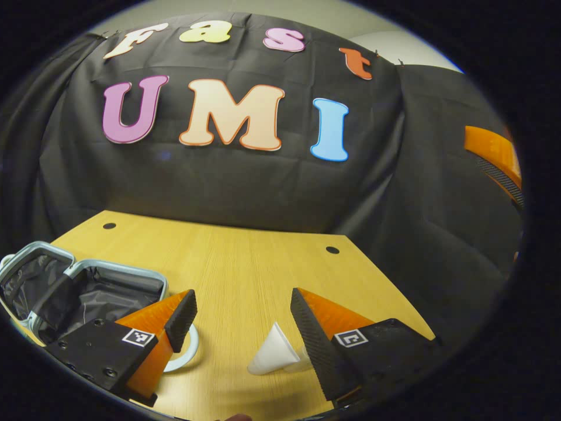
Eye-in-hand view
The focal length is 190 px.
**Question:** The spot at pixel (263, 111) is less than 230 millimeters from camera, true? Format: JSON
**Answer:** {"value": false}

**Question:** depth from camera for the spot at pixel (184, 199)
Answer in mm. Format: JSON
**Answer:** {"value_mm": 616}

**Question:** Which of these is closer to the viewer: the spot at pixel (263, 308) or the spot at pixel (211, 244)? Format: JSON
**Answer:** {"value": "spot at pixel (263, 308)"}

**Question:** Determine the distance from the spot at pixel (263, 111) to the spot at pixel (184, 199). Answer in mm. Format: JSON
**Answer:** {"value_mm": 455}

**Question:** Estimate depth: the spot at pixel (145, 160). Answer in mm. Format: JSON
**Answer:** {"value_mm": 516}

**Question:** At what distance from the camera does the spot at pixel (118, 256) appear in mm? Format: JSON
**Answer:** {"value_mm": 345}

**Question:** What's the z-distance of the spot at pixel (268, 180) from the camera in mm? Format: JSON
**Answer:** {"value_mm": 658}

